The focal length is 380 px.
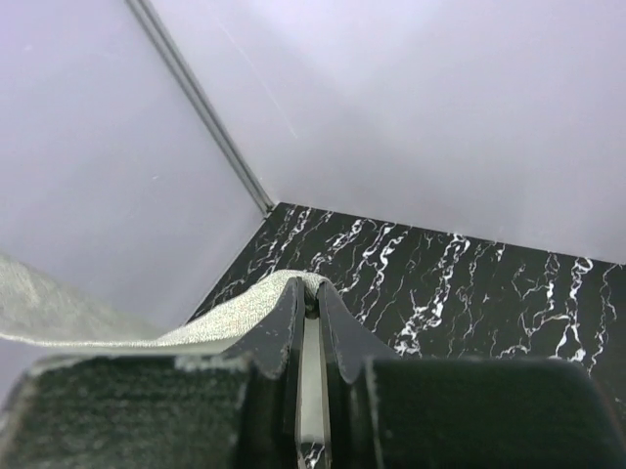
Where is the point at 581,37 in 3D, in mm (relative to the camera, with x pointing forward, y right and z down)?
(417, 291, -222)

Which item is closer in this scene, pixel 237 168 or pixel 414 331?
pixel 414 331

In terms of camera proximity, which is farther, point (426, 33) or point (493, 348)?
point (493, 348)

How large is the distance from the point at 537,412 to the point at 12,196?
0.82 m

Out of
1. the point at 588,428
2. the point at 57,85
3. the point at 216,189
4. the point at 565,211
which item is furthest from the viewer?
the point at 216,189

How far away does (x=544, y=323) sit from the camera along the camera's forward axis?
0.61 metres

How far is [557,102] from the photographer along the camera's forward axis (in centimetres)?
48.4

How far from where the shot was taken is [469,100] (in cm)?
54.3

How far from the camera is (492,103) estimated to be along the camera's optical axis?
53.0 cm

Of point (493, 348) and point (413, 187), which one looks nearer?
point (493, 348)

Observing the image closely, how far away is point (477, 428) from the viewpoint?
1.19 inches

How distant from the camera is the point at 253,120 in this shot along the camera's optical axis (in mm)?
843

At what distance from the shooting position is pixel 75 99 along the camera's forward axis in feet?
2.26

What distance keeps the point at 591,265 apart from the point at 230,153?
31.49 inches

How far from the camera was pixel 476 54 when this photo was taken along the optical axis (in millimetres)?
487

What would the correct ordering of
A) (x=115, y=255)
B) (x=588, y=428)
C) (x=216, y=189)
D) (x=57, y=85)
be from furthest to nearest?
(x=216, y=189)
(x=115, y=255)
(x=57, y=85)
(x=588, y=428)

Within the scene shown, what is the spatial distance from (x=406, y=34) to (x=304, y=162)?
39.9 centimetres

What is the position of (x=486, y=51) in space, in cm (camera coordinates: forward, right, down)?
(48.0, 21.5, -23.7)

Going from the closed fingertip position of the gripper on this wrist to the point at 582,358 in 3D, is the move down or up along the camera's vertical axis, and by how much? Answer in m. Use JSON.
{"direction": "down", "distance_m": 0.158}

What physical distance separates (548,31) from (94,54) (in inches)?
28.72

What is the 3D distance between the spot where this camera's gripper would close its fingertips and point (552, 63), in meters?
0.47

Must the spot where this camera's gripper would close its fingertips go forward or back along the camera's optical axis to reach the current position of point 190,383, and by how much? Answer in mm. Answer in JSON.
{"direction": "back", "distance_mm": 116}

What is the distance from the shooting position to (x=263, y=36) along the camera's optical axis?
0.64m

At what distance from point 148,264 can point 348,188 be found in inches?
19.13

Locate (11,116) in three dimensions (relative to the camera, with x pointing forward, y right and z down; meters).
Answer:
(0.622, -0.502, -0.200)

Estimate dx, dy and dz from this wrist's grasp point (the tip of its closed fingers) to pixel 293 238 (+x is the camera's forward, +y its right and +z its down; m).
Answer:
(0.809, -0.056, -0.019)

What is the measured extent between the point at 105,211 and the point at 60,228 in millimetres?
87
